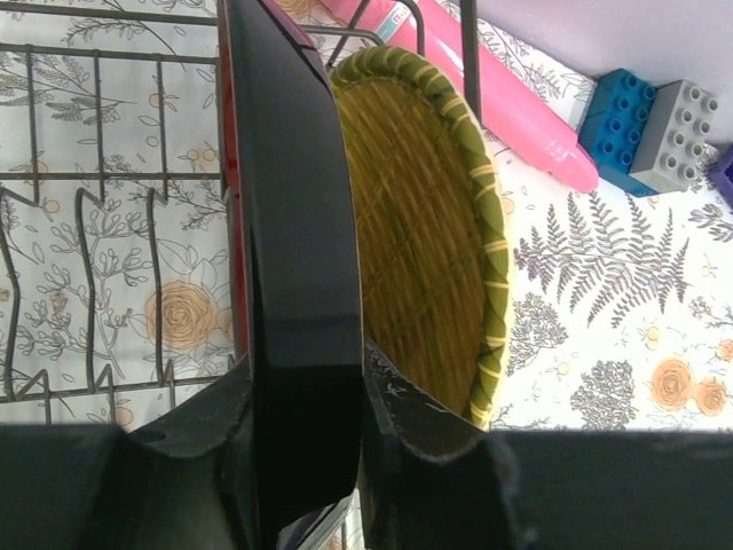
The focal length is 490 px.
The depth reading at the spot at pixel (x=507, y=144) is 0.325 meters.
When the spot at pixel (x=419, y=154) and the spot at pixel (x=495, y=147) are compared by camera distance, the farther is the spot at pixel (x=495, y=147).
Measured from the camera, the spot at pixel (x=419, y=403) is 0.090 meters away.
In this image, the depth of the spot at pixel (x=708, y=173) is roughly 0.392 meters.
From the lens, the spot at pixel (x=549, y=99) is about 0.345 meters away.
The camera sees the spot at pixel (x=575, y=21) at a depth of 0.312 meters.
